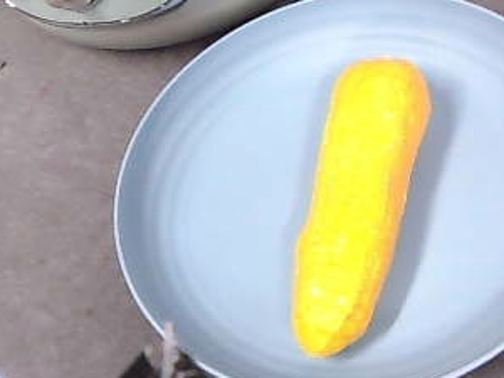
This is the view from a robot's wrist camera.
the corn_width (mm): 37
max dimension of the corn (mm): 128
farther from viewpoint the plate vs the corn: plate
